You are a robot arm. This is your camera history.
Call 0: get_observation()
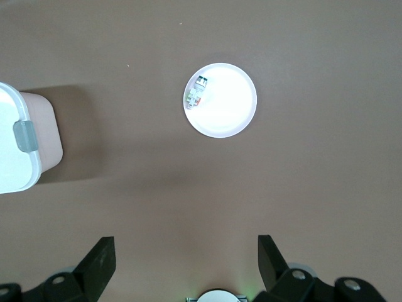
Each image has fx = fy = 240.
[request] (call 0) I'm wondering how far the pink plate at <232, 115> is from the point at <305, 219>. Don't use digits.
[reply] thirty-six centimetres
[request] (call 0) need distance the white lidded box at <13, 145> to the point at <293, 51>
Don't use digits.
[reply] sixty-seven centimetres
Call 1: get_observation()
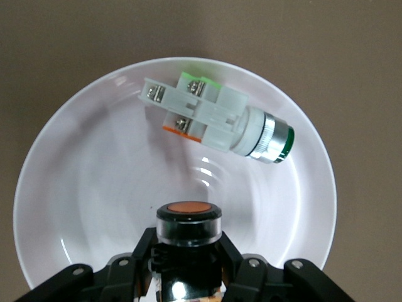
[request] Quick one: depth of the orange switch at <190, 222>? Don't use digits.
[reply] twelve centimetres
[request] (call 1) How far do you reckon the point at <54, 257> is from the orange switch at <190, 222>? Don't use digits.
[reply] nine centimetres
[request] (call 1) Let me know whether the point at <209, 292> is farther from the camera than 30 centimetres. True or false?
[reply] false
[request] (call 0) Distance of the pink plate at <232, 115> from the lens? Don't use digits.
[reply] sixty-three centimetres
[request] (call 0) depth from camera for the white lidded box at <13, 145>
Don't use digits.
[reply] fifty-one centimetres
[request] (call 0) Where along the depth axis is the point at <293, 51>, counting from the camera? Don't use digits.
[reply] fifty-nine centimetres
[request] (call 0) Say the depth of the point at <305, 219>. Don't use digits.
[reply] sixty-eight centimetres
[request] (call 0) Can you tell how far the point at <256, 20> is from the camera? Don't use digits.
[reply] fifty-eight centimetres
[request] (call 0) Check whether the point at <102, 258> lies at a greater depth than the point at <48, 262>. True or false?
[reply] false
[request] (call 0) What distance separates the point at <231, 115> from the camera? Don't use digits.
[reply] sixty-three centimetres
